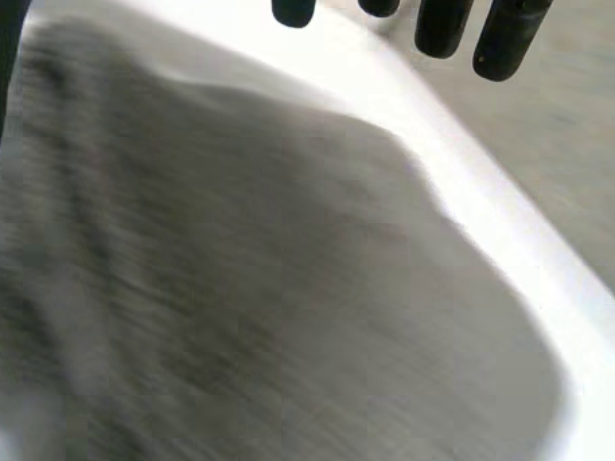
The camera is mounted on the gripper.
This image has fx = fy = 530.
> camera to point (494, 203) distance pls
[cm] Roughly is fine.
Point (494, 203) sits about 61cm away.
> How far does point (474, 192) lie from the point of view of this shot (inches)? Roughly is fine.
23in from the camera.
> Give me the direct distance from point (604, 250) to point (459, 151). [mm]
About 204mm.
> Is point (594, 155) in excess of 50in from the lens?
No.
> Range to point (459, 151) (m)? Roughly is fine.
Roughly 0.68m.
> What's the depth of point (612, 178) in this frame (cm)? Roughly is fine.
The camera is 65cm from point (612, 178).
